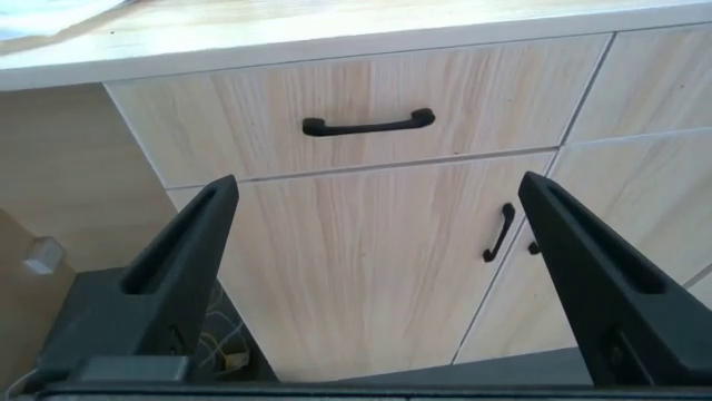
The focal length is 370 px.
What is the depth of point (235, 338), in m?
1.05
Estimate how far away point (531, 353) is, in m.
0.99
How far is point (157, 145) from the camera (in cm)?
35.4
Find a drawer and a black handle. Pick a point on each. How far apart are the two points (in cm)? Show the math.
Drawer: at (216, 120), depth ≈ 34.4 cm
Black handle: at (315, 128), depth ≈ 35.5 cm
Gap across the image ≈ 9.3 cm
Depth gap = 35.5 − 34.4 = 1.1 cm
Total distance = √(gap across the image² + depth gap²) = √(9.3² + 1.1²) = 9.4 cm
